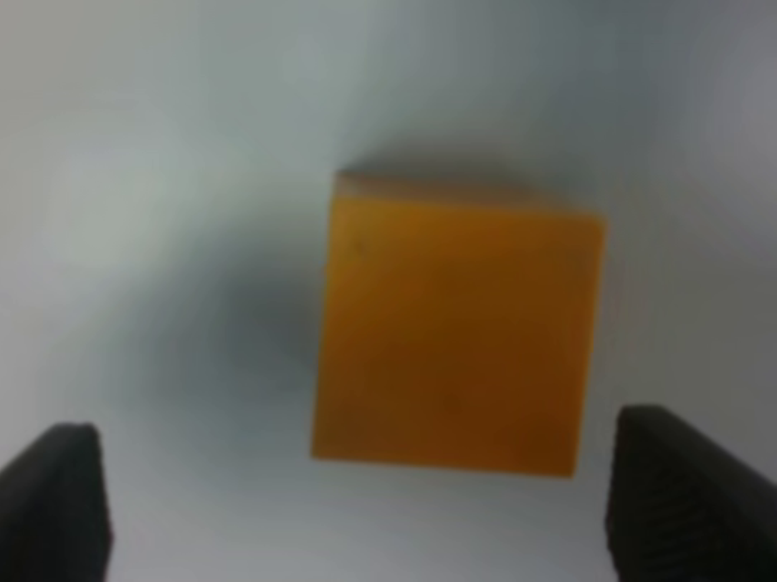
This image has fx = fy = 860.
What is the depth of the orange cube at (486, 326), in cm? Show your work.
Actual span ≈ 4.0 cm
Opposite edges: (324, 314), (593, 335)
Span in pixels = √((593 - 324)² + (335 - 314)²) = 270 px
Distance from the camera = focal length × actual span / span in pixels = 860 × 4.0 / 270 = 12.7 cm
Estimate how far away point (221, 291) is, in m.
0.168
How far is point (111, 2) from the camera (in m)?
0.161
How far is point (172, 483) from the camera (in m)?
0.173
